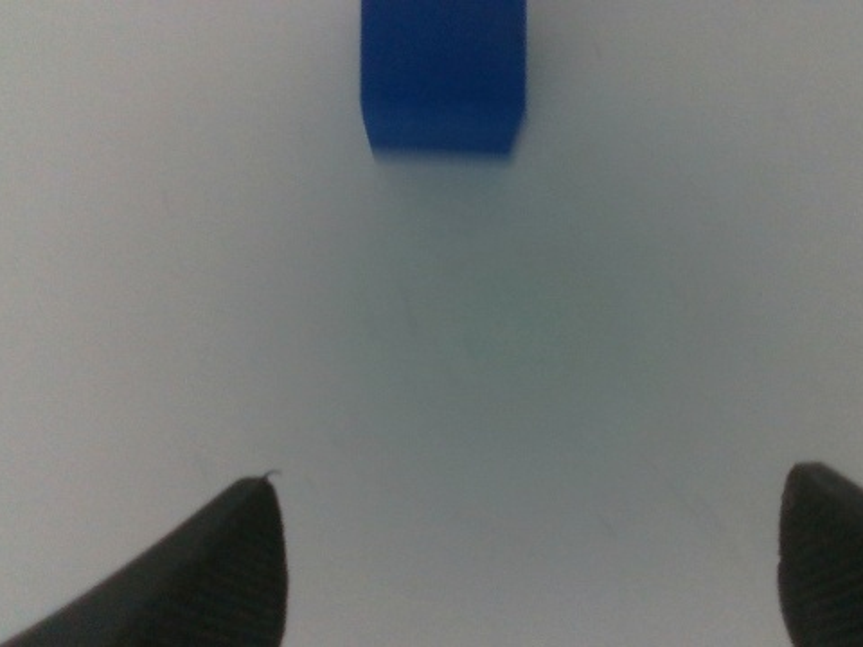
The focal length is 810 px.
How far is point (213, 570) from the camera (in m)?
0.093
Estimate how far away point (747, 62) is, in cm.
31.2
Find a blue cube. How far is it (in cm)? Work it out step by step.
Pixel: (441, 45)
Opposite edges: (362, 77), (524, 77)
Size in the image = 524 - 362 = 162 px
Physical size ≈ 5.0 cm
Distance = focal length * physical size / size in the image = 810 * 5.0 / 162 = 25.0 cm
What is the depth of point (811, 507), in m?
0.106
